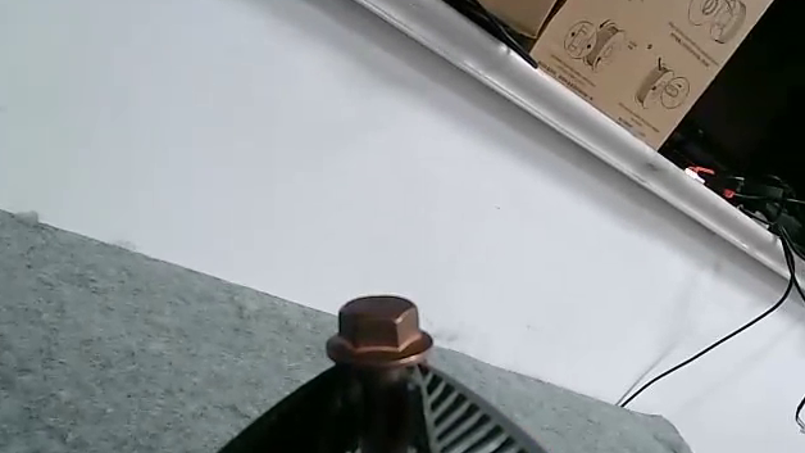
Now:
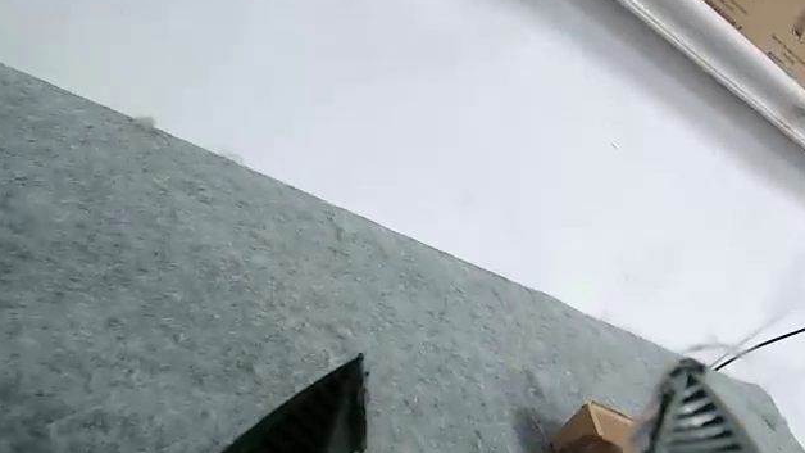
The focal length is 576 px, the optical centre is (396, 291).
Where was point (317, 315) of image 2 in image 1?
[220, 396]
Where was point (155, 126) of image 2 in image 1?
[40, 220]
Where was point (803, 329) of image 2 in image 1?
[691, 359]
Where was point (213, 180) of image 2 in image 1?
[104, 270]
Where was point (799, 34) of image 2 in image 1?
[641, 100]
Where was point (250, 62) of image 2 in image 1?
[137, 152]
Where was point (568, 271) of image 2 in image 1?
[472, 327]
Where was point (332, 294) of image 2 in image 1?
[236, 374]
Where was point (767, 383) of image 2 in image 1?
[669, 413]
